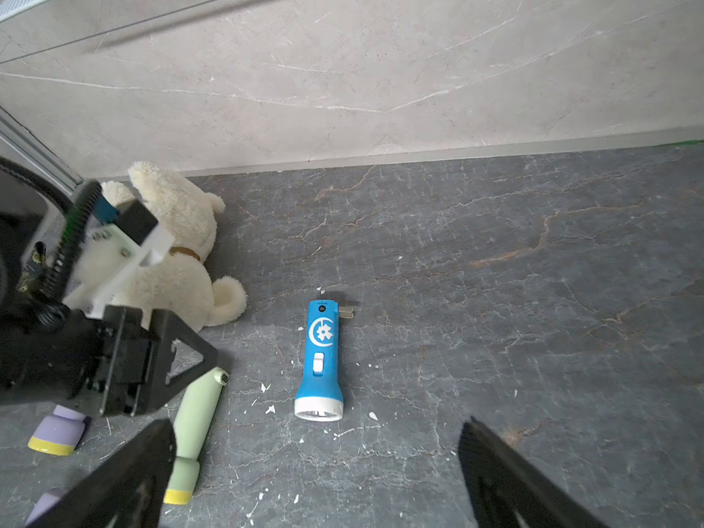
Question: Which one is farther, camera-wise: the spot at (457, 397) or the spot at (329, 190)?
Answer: The spot at (329, 190)

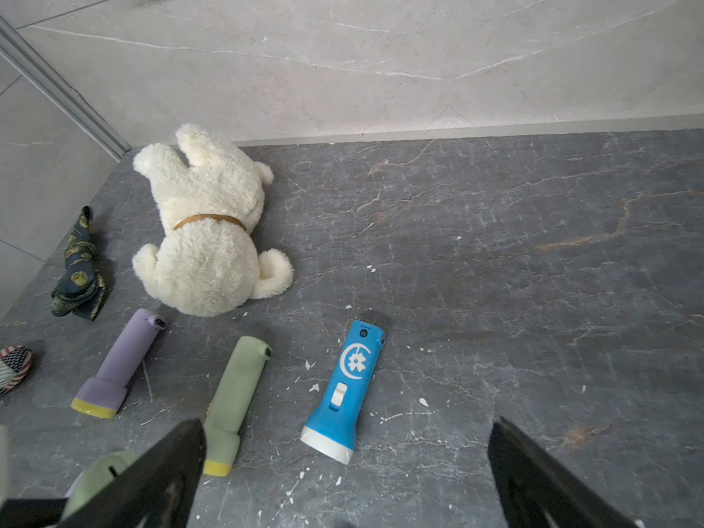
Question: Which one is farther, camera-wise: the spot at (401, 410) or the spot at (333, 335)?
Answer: The spot at (333, 335)

